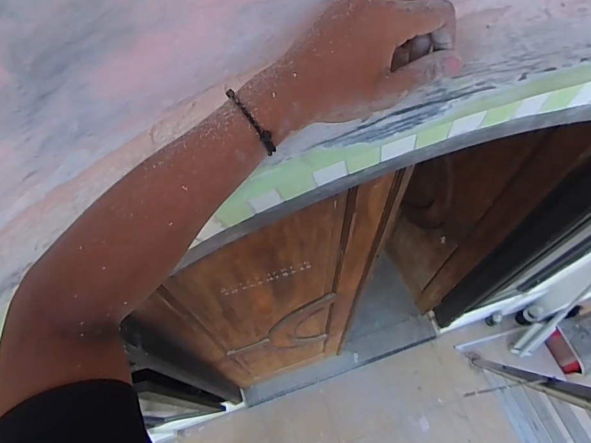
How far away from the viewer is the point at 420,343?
8.776ft

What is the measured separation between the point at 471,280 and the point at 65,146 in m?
2.129

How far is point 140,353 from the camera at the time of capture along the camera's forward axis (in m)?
0.948

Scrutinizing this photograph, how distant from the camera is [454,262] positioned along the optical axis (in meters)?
2.096

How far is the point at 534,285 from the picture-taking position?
2.405 metres

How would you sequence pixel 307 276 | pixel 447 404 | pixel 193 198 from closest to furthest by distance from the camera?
1. pixel 193 198
2. pixel 307 276
3. pixel 447 404

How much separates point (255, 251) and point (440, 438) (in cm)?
222.7

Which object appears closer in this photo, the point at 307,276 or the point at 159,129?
the point at 159,129

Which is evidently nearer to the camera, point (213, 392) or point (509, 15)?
point (509, 15)

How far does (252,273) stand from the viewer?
100.7cm

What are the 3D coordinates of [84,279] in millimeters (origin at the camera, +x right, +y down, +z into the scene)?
(-150, 41, 281)

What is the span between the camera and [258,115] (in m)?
0.277

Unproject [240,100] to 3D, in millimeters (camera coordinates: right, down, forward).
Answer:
(-40, -87, 286)

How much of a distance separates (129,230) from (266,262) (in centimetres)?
69.7

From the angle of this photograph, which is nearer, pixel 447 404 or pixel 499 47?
pixel 499 47

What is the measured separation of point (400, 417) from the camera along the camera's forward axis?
97.97 inches

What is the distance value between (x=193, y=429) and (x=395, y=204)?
210.8 cm

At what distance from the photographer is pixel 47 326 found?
11.15 inches

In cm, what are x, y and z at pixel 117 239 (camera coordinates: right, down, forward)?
(-12.7, 1.3, 28.1)

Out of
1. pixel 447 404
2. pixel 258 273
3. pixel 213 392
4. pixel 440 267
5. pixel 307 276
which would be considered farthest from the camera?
pixel 447 404

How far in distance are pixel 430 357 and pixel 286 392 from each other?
3.224 feet

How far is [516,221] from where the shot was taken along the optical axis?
1.592 meters

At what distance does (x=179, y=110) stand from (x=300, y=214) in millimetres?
482
